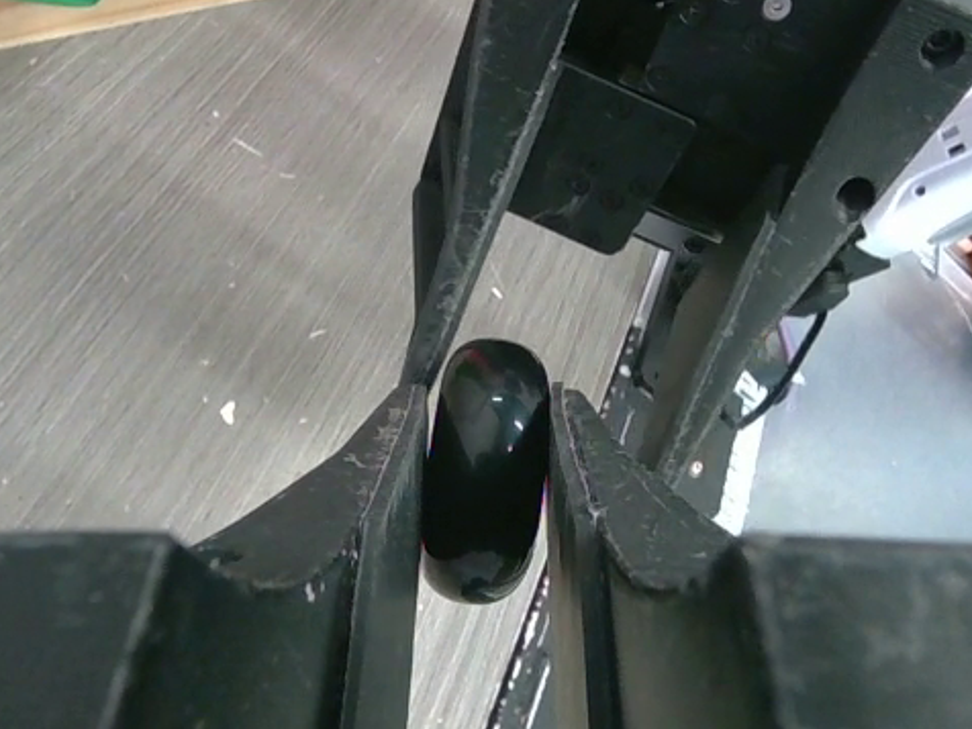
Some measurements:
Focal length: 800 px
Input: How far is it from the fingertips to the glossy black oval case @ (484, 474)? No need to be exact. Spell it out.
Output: two centimetres
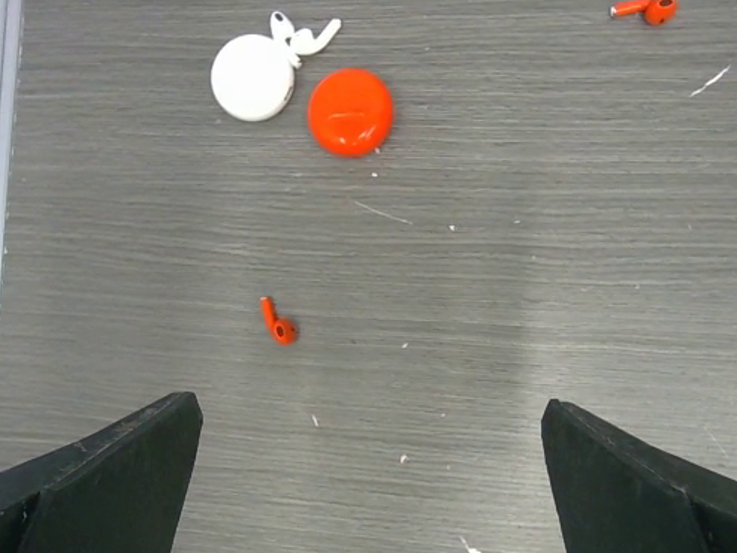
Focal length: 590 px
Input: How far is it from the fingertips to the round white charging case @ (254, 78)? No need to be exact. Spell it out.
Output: twenty-six centimetres
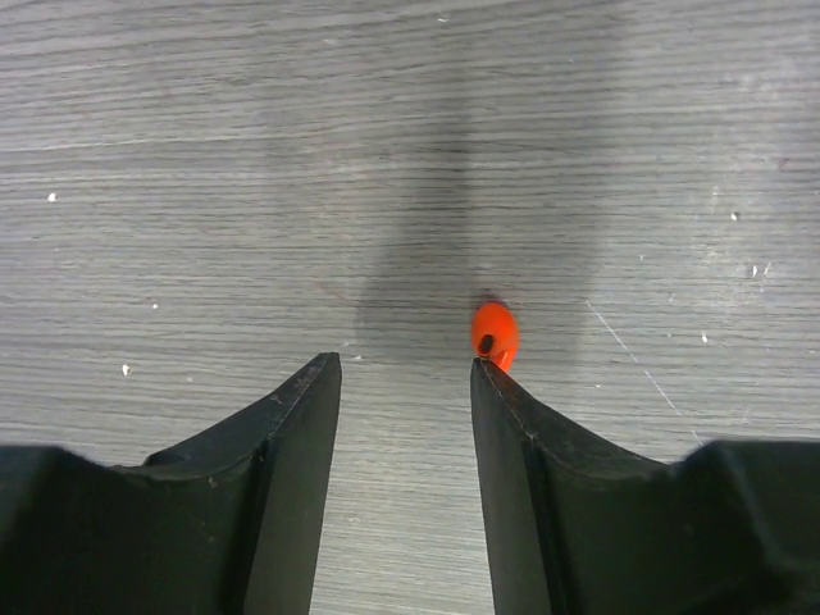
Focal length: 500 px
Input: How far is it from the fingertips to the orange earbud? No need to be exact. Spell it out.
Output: three centimetres
